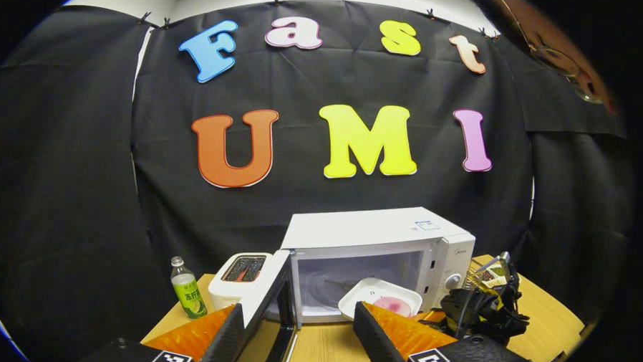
Q: How much more remote from the camera is the spot at pixel (x=338, y=110) than the spot at pixel (x=367, y=322) in inches? Digits only.
A: 25.0
Q: 40 inches — is the spot at pixel (x=165, y=281) closer than that to the camera?
A: yes
Q: What's the spatial distance between the spot at pixel (x=273, y=59) and the spot at pixel (x=407, y=87) in inches? Digits only.
A: 19.8
Q: Tell me the distance from the viewpoint to the spot at pixel (x=286, y=126). Use inches. Digits only.
A: 28.4
Q: what depth is the spot at pixel (x=407, y=87) at
Use inches. Digits only.
A: 30.2
Q: What's the camera's distance to the spot at pixel (x=273, y=59) in inches? Digits only.
A: 27.9
Q: For this image, determine the depth of the spot at pixel (x=297, y=92). Use inches. Digits only.
A: 28.6
